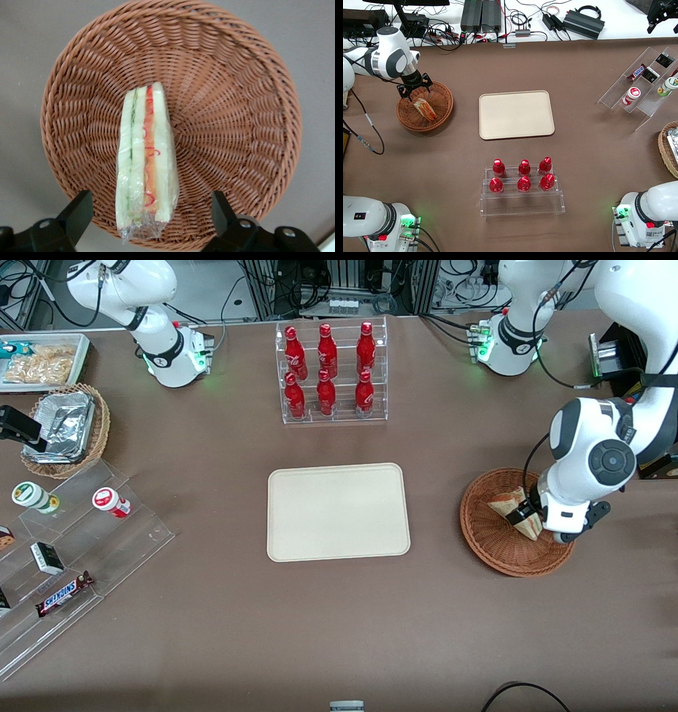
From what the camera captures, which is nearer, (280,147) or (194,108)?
(280,147)

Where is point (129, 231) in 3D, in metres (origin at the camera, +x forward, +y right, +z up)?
(0.169, -0.033, -0.086)

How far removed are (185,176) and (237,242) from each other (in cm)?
19.3

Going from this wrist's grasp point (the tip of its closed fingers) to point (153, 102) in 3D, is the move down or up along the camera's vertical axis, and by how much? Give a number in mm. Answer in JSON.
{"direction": "up", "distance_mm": 82}

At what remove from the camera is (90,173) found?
283mm

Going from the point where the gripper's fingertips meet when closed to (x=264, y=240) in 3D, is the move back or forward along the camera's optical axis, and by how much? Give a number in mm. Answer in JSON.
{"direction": "back", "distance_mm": 65}

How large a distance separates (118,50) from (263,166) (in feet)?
0.723

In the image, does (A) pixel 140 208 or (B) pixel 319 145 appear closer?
(A) pixel 140 208

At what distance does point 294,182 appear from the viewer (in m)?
0.279

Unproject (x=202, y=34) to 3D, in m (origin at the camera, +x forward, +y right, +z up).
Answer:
(0.211, 0.035, 0.098)

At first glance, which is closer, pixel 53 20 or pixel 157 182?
pixel 157 182

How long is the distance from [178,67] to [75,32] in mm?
144

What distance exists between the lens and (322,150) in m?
0.264

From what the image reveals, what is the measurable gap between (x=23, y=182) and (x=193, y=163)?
277 mm

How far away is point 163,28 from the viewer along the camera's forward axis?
0.215 meters

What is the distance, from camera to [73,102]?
254 millimetres

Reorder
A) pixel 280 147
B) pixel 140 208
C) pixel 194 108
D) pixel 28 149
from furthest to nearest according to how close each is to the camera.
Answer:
pixel 28 149 > pixel 194 108 > pixel 280 147 > pixel 140 208

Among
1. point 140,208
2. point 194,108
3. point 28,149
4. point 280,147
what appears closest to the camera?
point 140,208

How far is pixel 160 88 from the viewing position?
0.760ft

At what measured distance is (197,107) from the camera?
0.253 meters

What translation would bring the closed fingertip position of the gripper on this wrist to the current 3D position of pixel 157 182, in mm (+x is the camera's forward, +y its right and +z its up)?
(17, 2, 5)

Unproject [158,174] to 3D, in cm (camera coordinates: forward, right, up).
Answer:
(18.4, -1.0, -4.1)

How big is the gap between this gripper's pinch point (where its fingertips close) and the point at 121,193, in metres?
0.034

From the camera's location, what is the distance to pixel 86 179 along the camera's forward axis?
0.907ft

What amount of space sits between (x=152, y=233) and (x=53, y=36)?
26.8cm

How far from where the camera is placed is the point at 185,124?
26.0 centimetres
